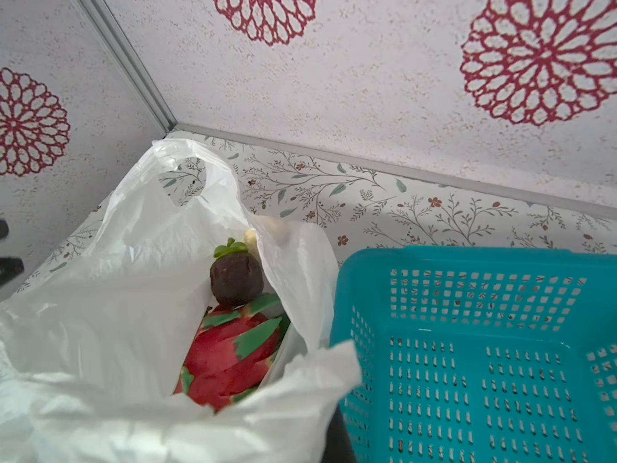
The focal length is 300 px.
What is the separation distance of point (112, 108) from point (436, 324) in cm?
75.1

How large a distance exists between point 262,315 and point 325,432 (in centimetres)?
26.0

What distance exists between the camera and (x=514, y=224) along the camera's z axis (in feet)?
1.31

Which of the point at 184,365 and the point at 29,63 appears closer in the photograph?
the point at 184,365

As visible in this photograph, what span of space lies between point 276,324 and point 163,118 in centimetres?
64.9

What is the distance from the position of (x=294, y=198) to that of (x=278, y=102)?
18.1cm

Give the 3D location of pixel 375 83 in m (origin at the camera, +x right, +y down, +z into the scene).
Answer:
(0.099, -0.206, 0.439)

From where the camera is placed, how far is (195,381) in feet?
0.97

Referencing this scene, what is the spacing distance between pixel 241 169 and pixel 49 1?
0.43 m

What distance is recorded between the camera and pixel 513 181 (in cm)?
44.6

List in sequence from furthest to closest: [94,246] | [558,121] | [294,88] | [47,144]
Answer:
[47,144] > [294,88] > [558,121] > [94,246]

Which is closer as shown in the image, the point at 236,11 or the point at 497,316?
the point at 497,316

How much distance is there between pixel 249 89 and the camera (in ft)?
1.85

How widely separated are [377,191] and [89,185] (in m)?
0.62

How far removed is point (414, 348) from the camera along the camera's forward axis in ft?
1.12

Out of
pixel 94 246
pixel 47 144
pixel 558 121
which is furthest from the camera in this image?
pixel 47 144

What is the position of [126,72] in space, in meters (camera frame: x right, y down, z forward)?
(-0.404, -0.331, 0.663)

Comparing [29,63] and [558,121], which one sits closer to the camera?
[558,121]

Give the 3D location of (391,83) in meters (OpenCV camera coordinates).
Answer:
(0.121, -0.201, 0.428)

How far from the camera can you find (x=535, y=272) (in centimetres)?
26.8

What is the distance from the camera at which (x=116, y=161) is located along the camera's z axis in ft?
2.31

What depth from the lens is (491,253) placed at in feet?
0.90

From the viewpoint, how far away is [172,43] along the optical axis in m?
0.57
